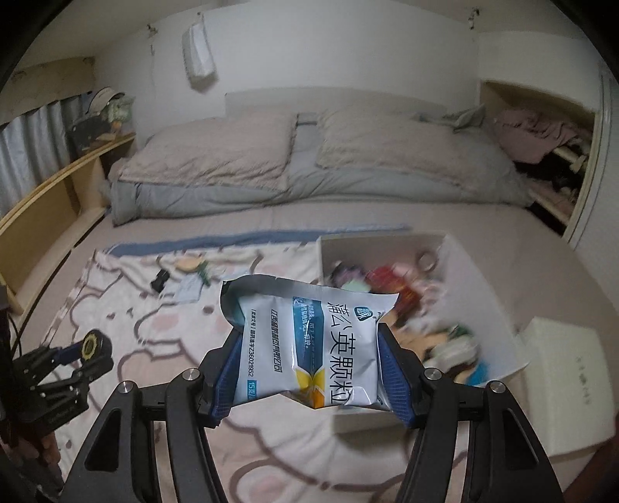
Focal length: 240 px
The spot at pixel column 264, row 401 and the spot at pixel column 303, row 199: which of them is farther from the lens? the spot at pixel column 303, row 199
How far away from the viewer does the spot at pixel column 406, row 454 sit, in m? 0.222 metres
So how far away from us is the spot at pixel column 154, row 177 in this picture, in m? 0.690 metres
I'd like to know the distance between the spot at pixel column 264, row 401 and the spot at pixel column 245, row 411. I need it in m. 0.032 metres
the depth at the spot at pixel column 495, row 272, in m? 0.500 metres
